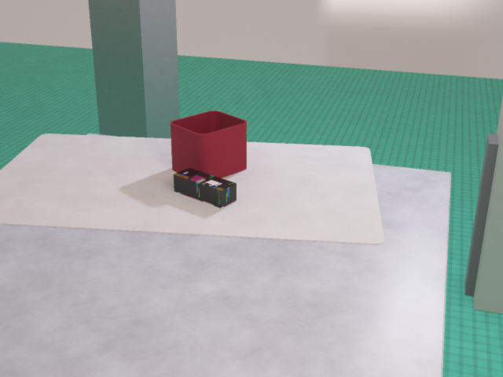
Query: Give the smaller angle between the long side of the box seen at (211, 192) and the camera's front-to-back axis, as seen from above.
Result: Around 52 deg.
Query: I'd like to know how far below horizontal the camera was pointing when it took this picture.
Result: Around 24 deg.
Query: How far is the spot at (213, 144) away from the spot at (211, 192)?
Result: Around 11.1 cm.
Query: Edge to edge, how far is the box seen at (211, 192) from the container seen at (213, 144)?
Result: Around 1.7 cm.
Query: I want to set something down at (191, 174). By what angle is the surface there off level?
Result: Around 1 deg.
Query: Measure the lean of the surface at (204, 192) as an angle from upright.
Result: Around 0 deg.
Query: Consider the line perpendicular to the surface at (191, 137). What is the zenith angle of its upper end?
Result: Around 90 deg.
